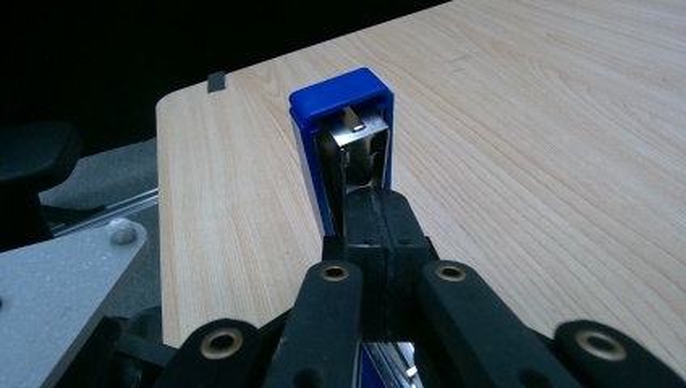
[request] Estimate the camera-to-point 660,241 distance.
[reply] 18.7 cm
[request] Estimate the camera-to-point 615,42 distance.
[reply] 33.7 cm
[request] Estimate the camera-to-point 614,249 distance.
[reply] 18.8 cm
